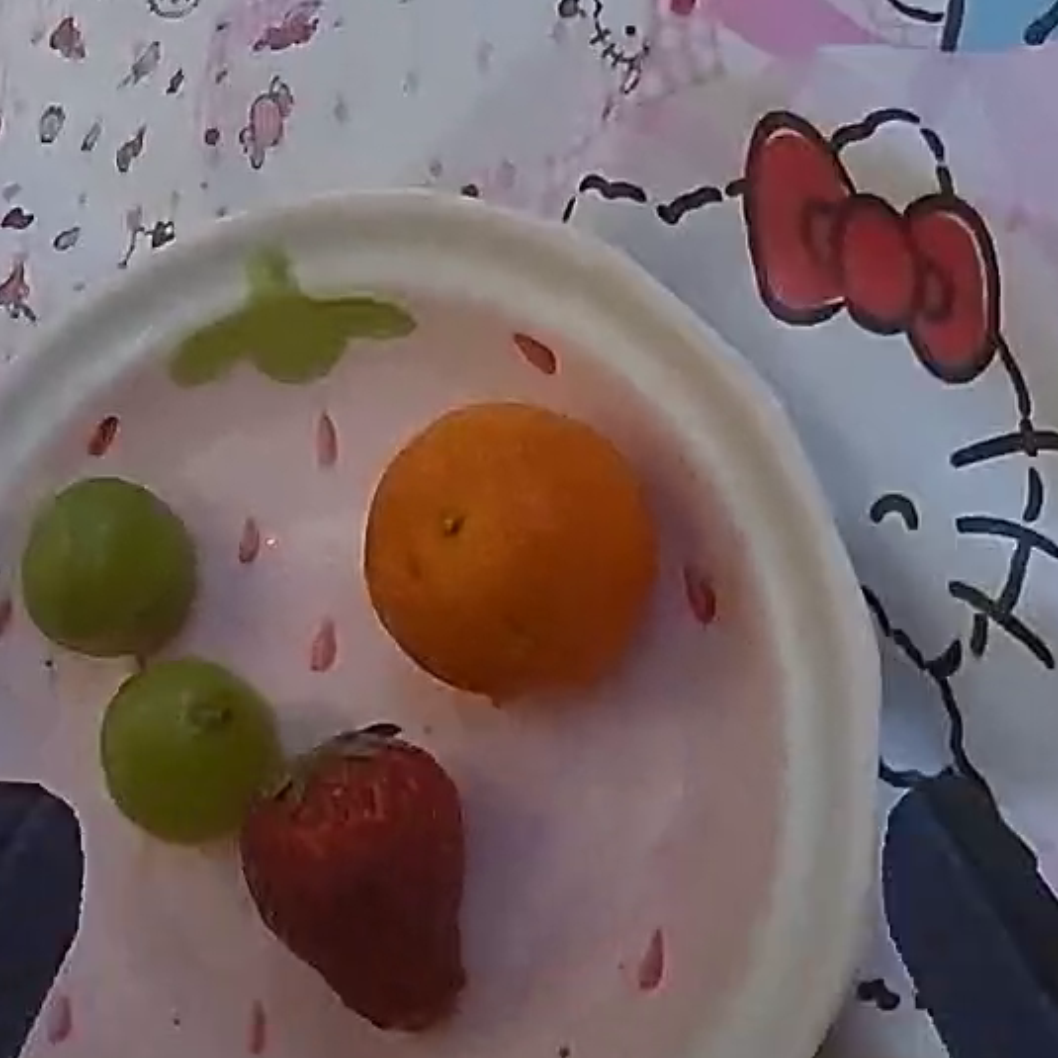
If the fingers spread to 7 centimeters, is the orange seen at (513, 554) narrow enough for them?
yep
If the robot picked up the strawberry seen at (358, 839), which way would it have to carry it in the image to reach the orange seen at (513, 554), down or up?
up
